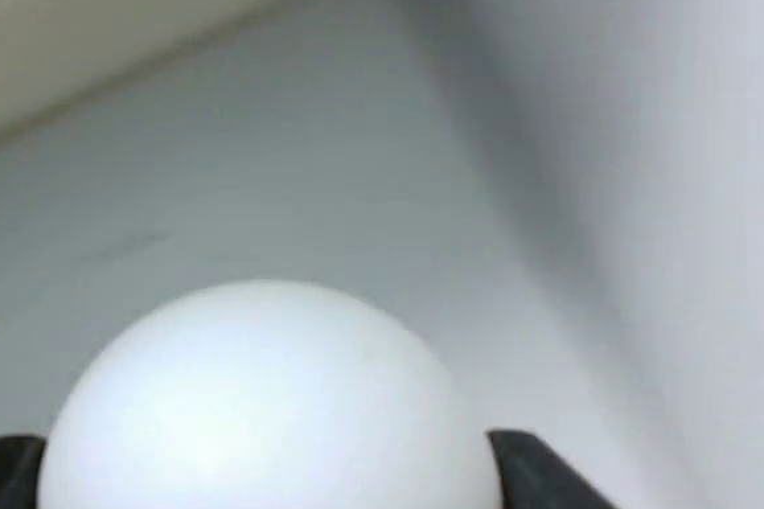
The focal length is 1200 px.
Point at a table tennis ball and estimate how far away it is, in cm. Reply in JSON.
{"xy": [270, 492], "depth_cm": 9.3}
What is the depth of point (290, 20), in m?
0.23
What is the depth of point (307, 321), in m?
0.10
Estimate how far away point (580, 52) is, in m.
0.22
